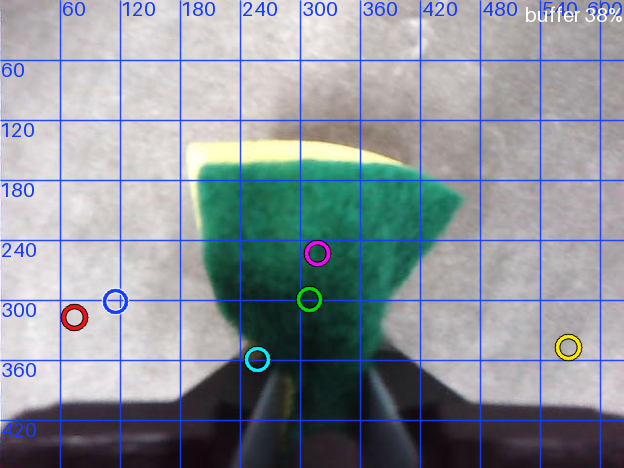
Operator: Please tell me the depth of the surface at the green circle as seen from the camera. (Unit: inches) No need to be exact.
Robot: 4 in
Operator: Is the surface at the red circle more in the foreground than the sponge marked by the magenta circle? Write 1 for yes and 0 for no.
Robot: 0
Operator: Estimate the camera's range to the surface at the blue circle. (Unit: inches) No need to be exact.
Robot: 5 in
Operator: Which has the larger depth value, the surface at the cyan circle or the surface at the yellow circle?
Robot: the surface at the yellow circle
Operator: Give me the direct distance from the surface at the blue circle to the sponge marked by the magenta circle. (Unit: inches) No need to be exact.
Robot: 3 in
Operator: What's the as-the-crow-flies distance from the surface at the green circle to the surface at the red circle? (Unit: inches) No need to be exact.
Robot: 3 in
